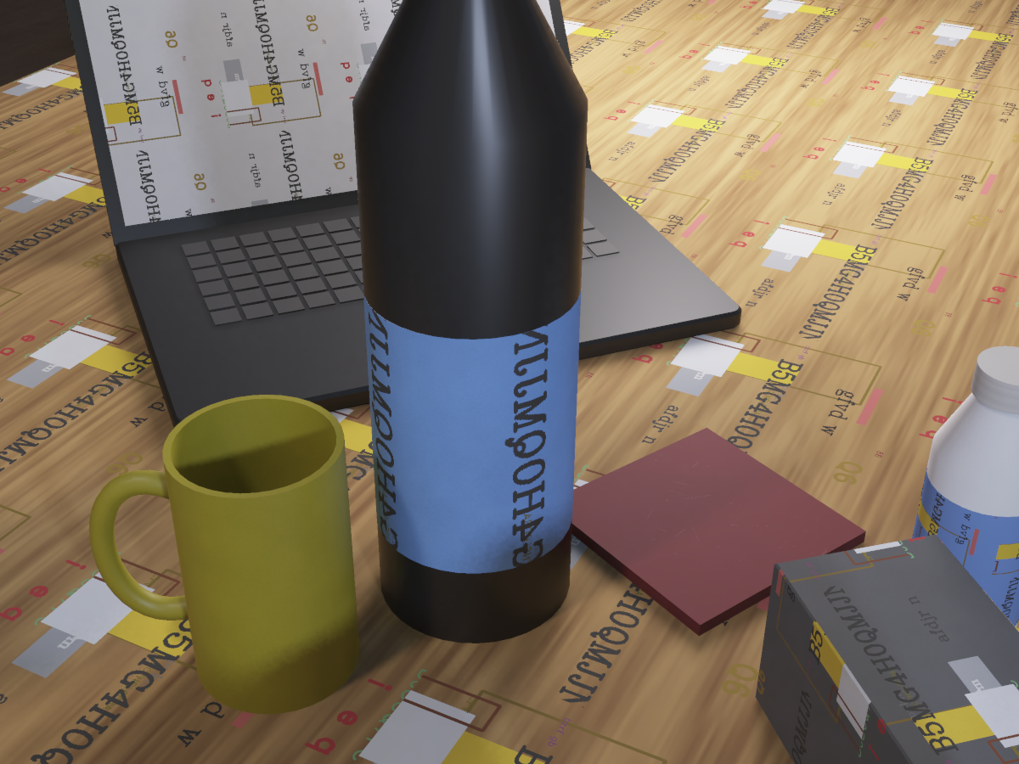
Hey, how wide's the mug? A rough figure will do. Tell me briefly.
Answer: The mug is roughly 11 cm across.
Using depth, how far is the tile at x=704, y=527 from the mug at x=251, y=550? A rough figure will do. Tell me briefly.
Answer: The distance separating the tile at x=704, y=527 and the mug at x=251, y=550 is roughly 24 cm.
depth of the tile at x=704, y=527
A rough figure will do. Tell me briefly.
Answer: From the viewpoint of this photo, the tile at x=704, y=527 is 66 cm away.
